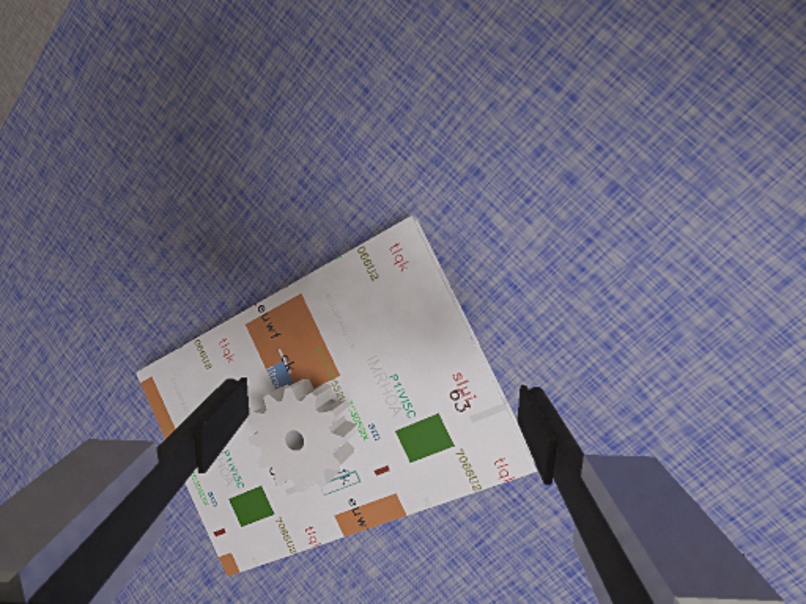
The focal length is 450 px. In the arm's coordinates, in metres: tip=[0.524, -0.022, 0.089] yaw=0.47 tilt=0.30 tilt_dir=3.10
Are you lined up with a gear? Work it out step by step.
Gear: pixel (315, 430)
Going straight down, the gripper lands at: (431, 355)
Gap right in the image ≈ -0.056 m
Gap up in the image ≈ -0.039 m
Image right, in the arm's axes = (cos(yaw), sin(yaw)) = (cos(0.47), sin(0.47)) = (0.892, 0.453)
Image up, in the arm's axes = (-sin(yaw), cos(yaw)) = (-0.453, 0.892)
Move = gap right × image right + gap up × image up = -0.056 × (0.892, 0.453) + (-0.039) × (-0.453, 0.892) = (-0.032, -0.060) m
New position = tip + move = (0.524, -0.022) + (-0.032, -0.060) = (0.492, -0.082) m
Distance to move = √((-0.032)² + (-0.060)²) = 0.068 m
Lined up (within 0.02 m)? 0.068 ≥ 0.02, so no
